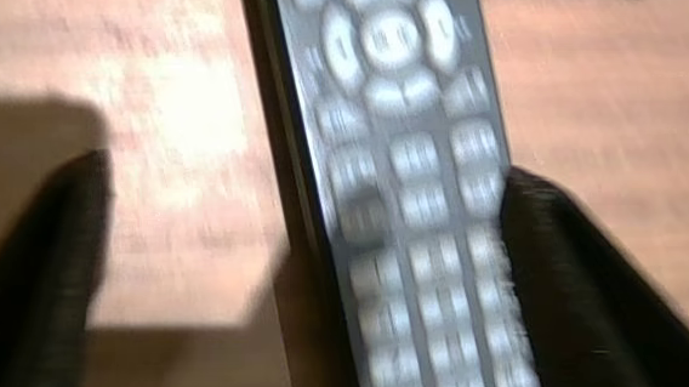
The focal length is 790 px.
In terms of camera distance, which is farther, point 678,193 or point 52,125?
point 678,193

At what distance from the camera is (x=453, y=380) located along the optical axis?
0.613 ft

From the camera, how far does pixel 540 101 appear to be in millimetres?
218

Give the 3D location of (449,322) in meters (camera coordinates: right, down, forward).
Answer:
(0.023, 0.029, 0.186)

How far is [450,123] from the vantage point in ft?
0.606

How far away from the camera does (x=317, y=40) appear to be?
6.85 inches

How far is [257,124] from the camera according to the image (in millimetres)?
190

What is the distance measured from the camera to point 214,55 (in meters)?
0.186

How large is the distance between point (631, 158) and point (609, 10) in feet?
0.134

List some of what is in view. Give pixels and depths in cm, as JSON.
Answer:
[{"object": "black remote", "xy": [399, 114], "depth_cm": 18.0}]

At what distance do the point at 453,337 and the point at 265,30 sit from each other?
0.084 metres

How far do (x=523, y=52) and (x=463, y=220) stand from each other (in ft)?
0.179

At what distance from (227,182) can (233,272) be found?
0.072ft

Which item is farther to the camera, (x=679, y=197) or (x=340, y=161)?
(x=679, y=197)

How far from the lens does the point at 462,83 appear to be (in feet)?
0.609

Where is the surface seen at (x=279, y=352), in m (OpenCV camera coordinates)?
(-0.017, 0.039, 0.195)

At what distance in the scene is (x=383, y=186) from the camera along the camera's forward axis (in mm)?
180
